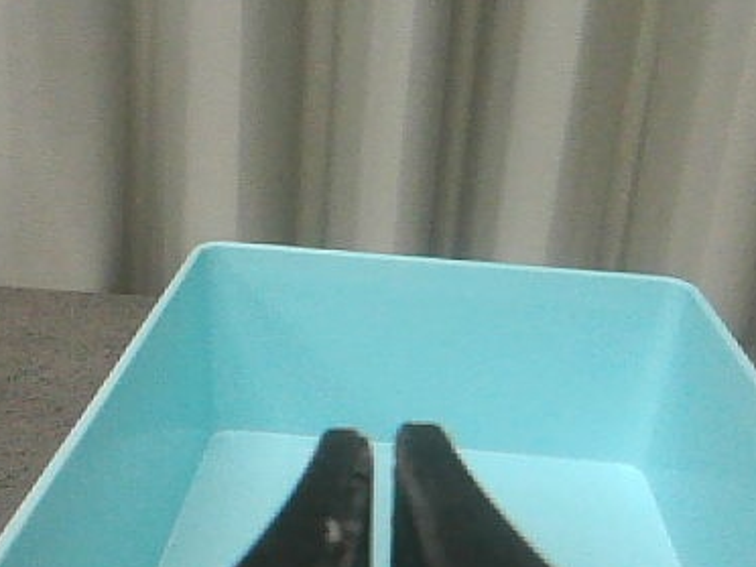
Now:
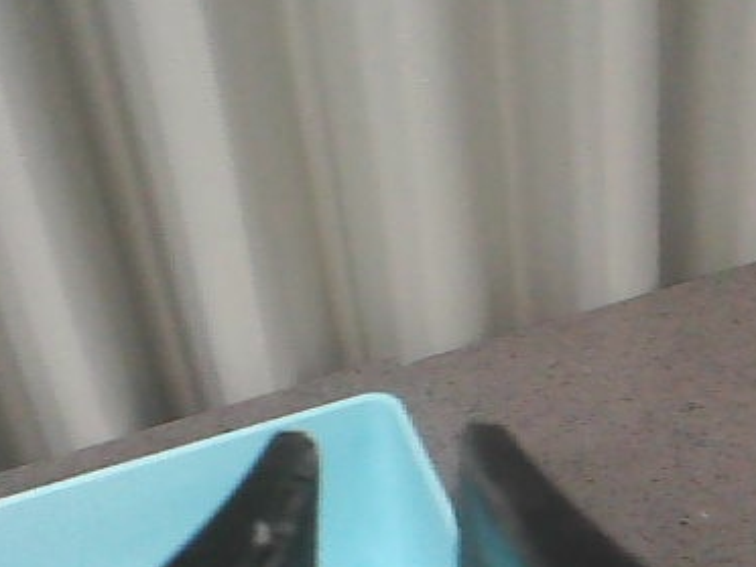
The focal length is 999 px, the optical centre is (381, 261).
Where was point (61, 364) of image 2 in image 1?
[373, 237]
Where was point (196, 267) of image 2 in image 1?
[508, 191]
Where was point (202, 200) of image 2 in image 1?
[536, 133]
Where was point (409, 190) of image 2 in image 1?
[713, 185]
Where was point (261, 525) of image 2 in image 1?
on the gripper
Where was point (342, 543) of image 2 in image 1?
[599, 406]
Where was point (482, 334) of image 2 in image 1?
hidden
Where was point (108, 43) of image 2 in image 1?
out of view
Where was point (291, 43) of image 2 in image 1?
[649, 32]
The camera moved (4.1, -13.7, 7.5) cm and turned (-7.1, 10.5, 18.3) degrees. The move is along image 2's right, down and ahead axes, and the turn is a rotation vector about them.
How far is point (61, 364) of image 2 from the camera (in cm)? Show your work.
Same point in image 1: (373, 237)
Lens distortion: small
Corrected for the turn = (373, 237) rotated by (7.1, -10.5, -18.3) degrees = (162, 146)
Disparity in y = 146 − 364 = -218 px
Pixels from centre = 146 − 261 = -115 px
Depth = (focal length × move down − pixels from centre × move ahead) / disparity = (999 × (-13.7) − (-115) × 7.5) / (-218) = (-13686.3 − (-862.5)) / (-218) = -12823.8 / (-218) = 58.8 cm
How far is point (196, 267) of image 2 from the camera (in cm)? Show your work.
Same point in image 1: (508, 191)
Lens distortion: small
Corrected for the turn = (508, 191) rotated by (7.1, -10.5, -18.3) degrees = (279, 59)
Disparity in y = 59 − 267 = -208 px
Pixels from centre = 59 − 261 = -202 px
Depth = (focal length × move down − pixels from centre × move ahead) / disparity = (999 × (-13.7) − (-202) × 7.5) / (-208) = (-13686.3 − (-1515)) / (-208) = -12171.3 / (-208) = 58.5 cm
